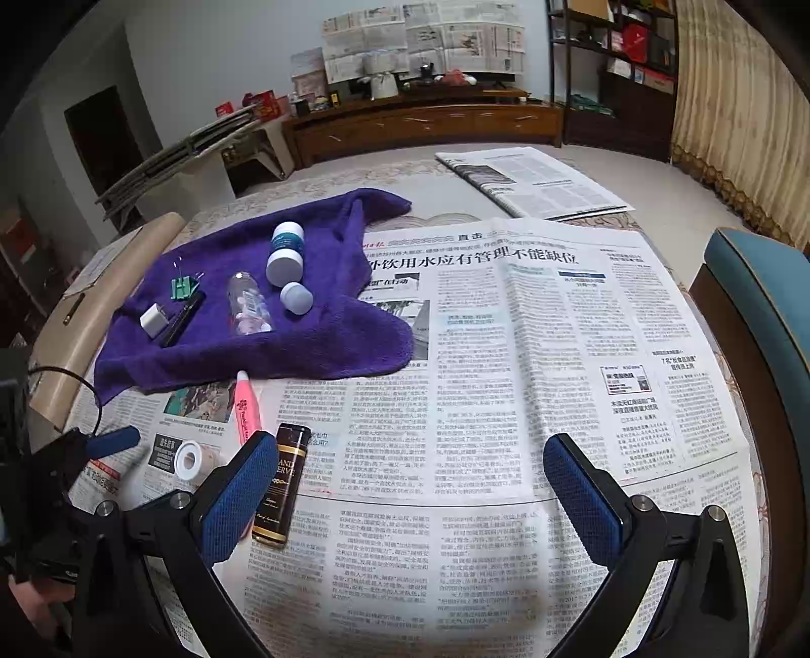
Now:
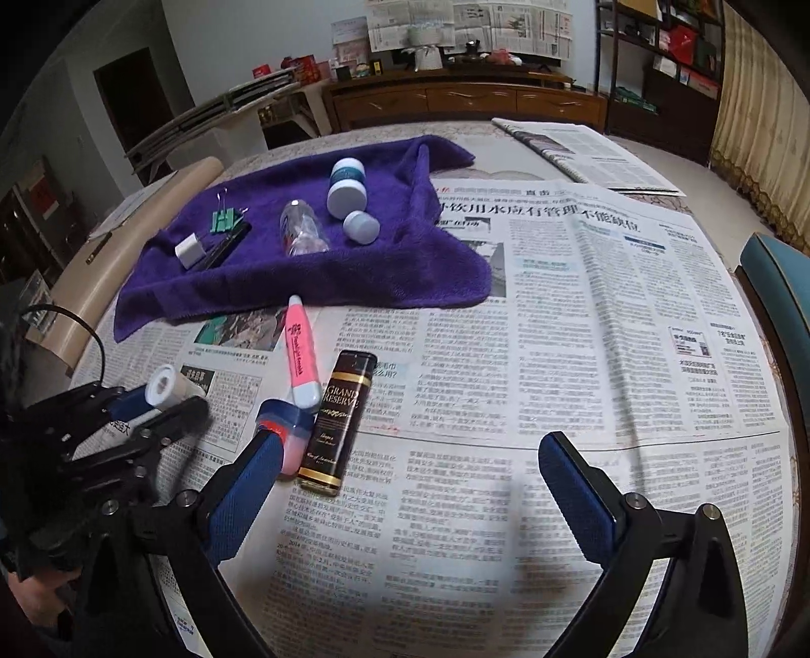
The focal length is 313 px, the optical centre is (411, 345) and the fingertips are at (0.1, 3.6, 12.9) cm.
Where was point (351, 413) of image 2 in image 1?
[290, 480]
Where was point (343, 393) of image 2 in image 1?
[282, 463]
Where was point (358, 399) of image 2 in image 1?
[294, 468]
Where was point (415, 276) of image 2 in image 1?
[340, 350]
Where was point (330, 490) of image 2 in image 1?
[277, 544]
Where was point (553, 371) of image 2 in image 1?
[470, 431]
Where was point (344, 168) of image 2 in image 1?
[282, 234]
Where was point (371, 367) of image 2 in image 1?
[306, 439]
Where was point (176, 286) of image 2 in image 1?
[143, 361]
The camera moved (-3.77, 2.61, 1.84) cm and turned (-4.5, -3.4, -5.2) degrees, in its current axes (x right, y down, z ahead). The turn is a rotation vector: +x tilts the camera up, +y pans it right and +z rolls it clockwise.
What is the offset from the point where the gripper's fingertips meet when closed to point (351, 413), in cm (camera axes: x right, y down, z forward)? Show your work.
Same point in image 1: (290, 480)
Lens distortion: too large to triangulate
Estimated depth ≈ 15.3 cm
Right of the camera = (x - centre x) * depth / focal length = (351 - 411) * 15.3 / 313 = -2.9 cm
Down from the camera = (y - centre y) * depth / focal length = (413 - 345) * 15.3 / 313 = 3.3 cm
Offset = (right, down, depth) - fingertips = (-2.9, 3.3, 15.3) - (0.1, 3.6, 12.9) = (-3.0, -0.3, 2.4) cm
Between the fingers? no
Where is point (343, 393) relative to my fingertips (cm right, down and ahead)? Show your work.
Same point in image 1: (282, 463)
Lens distortion: too large to triangulate
Estimated depth ≈ 15.9 cm
Right of the camera = (x - centre x) * depth / focal length = (343 - 411) * 15.9 / 313 = -3.5 cm
Down from the camera = (y - centre y) * depth / focal length = (393 - 345) * 15.9 / 313 = 2.4 cm
Offset = (right, down, depth) - fingertips = (-3.5, 2.4, 15.9) - (0.1, 3.6, 12.9) = (-3.6, -1.2, 3.0) cm
Between the fingers? no
